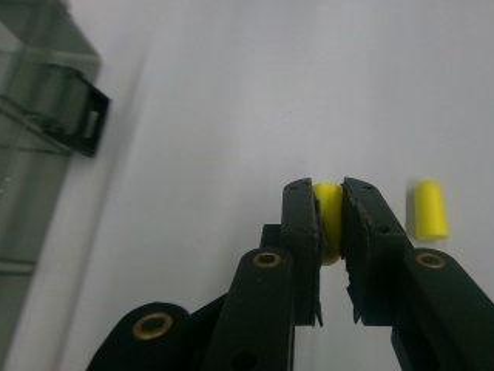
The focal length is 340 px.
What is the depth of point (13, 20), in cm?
12.9
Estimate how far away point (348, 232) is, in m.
0.089
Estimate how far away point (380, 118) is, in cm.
15.9
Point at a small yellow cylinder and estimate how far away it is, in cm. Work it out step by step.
Location: (326, 211)
Edges: (326, 183), (337, 260)
Size in the image = √((337 − 326)² + (260 − 183)²) = 78 px
Physical size ≈ 2.2 cm
Depth = focal length × physical size ÷ size in the image = 340 × 2.2 ÷ 78 = 9.6 cm
